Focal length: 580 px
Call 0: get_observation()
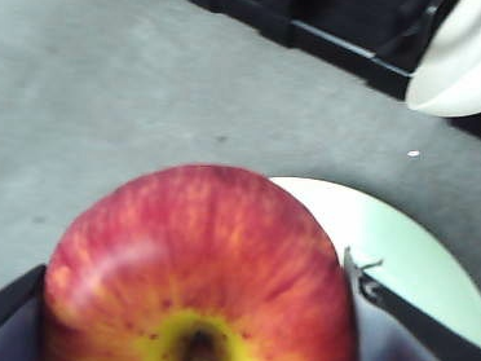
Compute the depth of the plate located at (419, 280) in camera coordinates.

~29.8 cm

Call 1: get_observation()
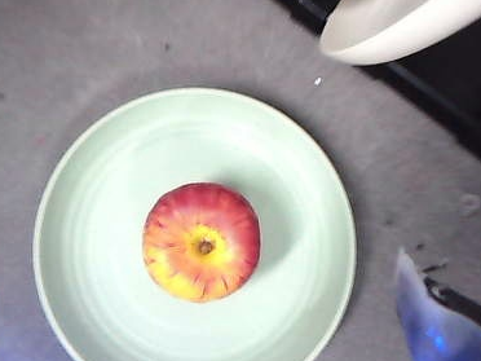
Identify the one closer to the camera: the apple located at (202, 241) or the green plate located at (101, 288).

The apple

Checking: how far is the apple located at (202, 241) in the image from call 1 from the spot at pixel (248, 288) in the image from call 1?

~7.1 cm

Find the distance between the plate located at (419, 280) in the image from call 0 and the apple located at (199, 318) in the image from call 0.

~21.1 cm

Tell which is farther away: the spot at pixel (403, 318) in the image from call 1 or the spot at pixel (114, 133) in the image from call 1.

The spot at pixel (114, 133) in the image from call 1

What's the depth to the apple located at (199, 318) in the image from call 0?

~11.2 cm

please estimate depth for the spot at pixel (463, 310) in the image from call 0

~28.5 cm

